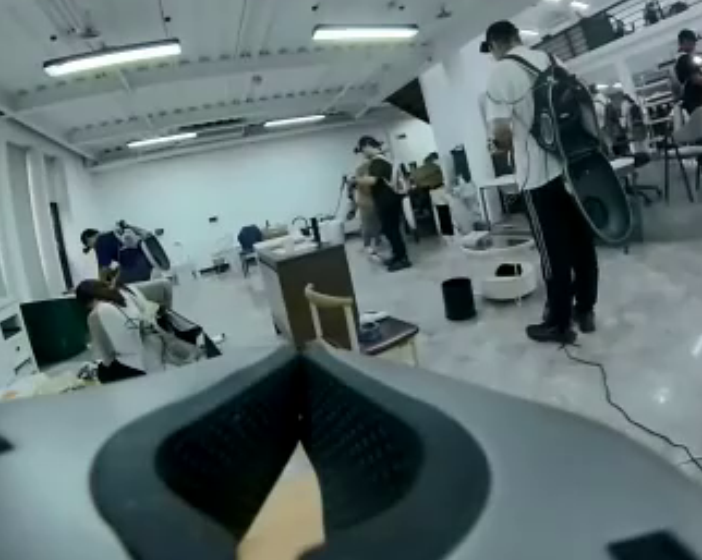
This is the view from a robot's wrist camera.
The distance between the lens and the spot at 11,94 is 2.03 m.
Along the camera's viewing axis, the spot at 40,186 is 3.06 m out.
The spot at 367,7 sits 2.57 m from the camera.
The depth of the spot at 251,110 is 4.05 m.
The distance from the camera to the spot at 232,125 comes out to 4.17 m.
